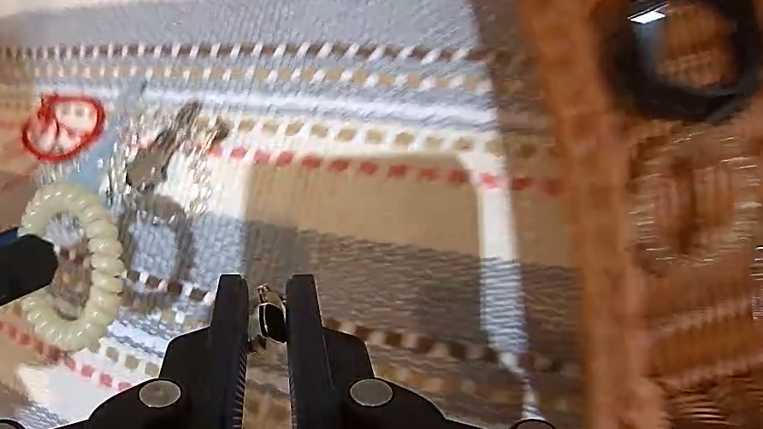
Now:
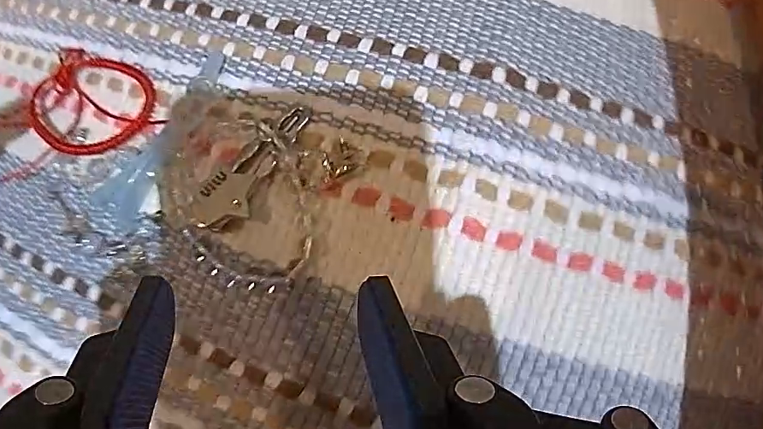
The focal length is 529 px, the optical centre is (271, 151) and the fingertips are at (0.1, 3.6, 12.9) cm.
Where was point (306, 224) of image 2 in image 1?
[199, 177]
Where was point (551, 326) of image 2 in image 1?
[381, 222]
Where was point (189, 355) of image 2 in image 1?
[134, 283]
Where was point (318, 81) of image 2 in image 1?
[205, 82]
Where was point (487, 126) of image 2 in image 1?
[319, 86]
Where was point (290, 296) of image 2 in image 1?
[193, 228]
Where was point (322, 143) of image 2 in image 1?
[209, 122]
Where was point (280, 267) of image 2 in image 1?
[183, 208]
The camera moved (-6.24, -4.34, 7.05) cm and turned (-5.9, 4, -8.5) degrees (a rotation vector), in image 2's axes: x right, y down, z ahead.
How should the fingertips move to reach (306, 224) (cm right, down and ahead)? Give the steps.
Match in image 1: (199, 177)
Lens distortion: small
With the camera's turn undone = (199, 177) rotated by (5.9, -4, 8.5) degrees = (162, 109)
Parallax in x = 162 - 306 = -144 px
Pixels from centre = 162 - 271 = -109 px
Depth = (focal length · move right - pixels from centre · move ahead) / parallax = (529 · (-6.24) - (-109) · 7.05) / (-144) = (-3300.96 - (-768.45)) / (-144) = -2532.51 / (-144) = 17.6 cm
Right of the camera = (x - centre x) · depth / focal length = (306 - 271) · 17.6 / 529 = 1.2 cm
Down from the camera = (y - centre y) · depth / focal length = (224 - 151) · 17.6 / 529 = 2.4 cm
Offset = (right, down, depth) - fingertips = (1.2, 2.4, 17.6) - (0.1, 3.6, 12.9) = (1.1, -1.2, 4.7) cm
Between the fingers? no
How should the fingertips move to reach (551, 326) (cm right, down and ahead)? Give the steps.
Match in image 1: (381, 222)
Lens distortion: too large to triangulate
Depth ≈ 14.4 cm
Right of the camera ≈ 8.9 cm
Down from the camera ≈ 5.5 cm
Offset = (right, down, depth) - fingertips = (8.9, 5.5, 14.4) - (0.1, 3.6, 12.9) = (8.8, 1.9, 1.5) cm
Between the fingers? no
